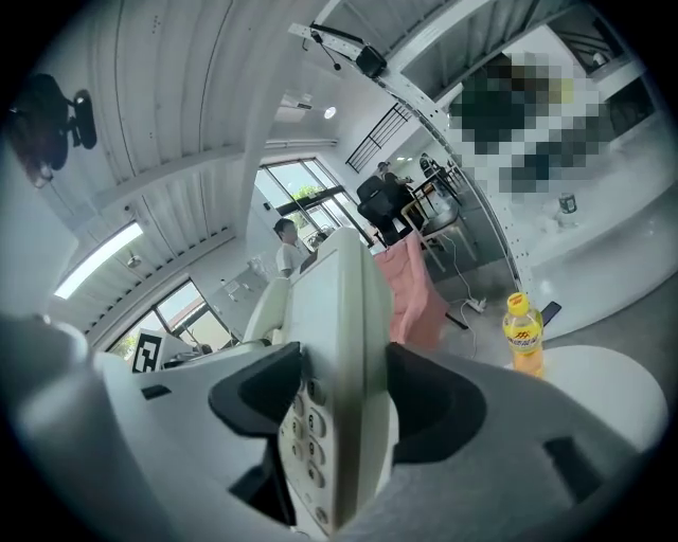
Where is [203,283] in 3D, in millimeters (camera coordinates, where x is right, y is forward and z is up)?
(-2559, 2453, -301)

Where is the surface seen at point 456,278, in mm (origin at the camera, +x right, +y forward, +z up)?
(970, 1182, -100)

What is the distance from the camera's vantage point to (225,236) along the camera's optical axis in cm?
284.1

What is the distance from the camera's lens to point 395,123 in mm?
4627

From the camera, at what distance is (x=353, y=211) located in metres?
6.104

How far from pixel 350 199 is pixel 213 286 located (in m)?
5.640

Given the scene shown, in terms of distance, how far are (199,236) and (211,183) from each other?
3.898 feet

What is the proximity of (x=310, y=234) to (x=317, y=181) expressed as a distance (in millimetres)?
2693

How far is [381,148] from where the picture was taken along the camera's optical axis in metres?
5.560

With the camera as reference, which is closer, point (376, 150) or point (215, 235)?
point (215, 235)

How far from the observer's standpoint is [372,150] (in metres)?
5.815

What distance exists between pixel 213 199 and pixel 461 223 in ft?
10.287

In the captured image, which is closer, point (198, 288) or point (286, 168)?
point (198, 288)

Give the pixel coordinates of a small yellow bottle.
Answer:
(518, 335)

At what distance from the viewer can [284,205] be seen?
432.1 cm

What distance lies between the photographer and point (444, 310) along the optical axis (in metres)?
0.951

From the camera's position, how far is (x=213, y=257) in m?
2.678
